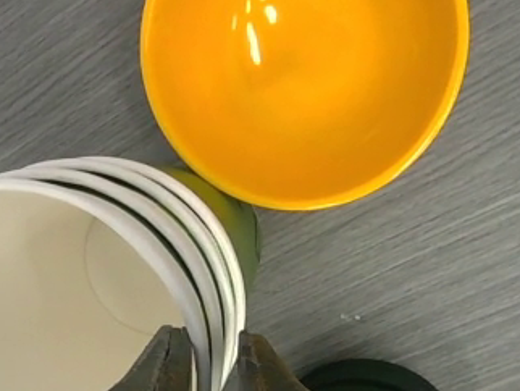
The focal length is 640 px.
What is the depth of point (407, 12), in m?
0.226
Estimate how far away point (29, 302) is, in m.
0.206
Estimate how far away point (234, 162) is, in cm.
23.8
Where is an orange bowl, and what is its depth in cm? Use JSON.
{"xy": [306, 20], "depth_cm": 24.7}
